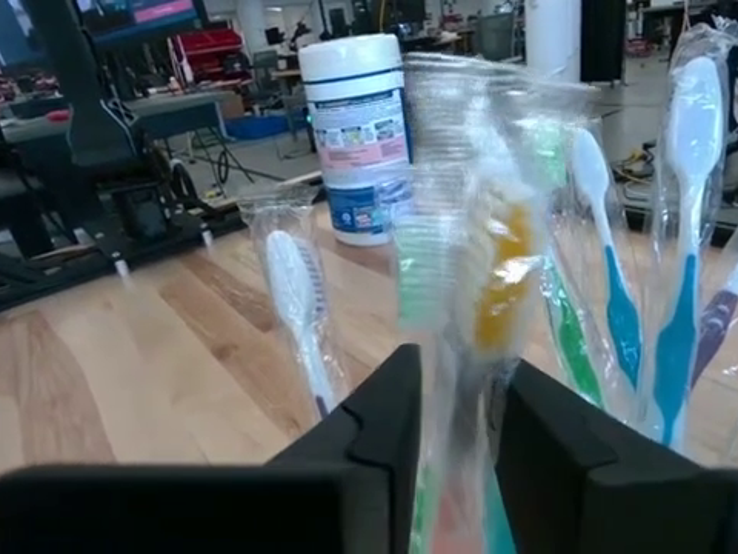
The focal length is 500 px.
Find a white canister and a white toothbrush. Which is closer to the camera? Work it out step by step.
White canister: pixel (351, 66), depth ~ 48.9 cm
White toothbrush: pixel (297, 285), depth ~ 15.7 cm
Comparison: 15.7 < 48.9
Answer: white toothbrush
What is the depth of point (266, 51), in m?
5.27
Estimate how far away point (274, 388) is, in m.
0.35
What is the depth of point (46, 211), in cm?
90.1
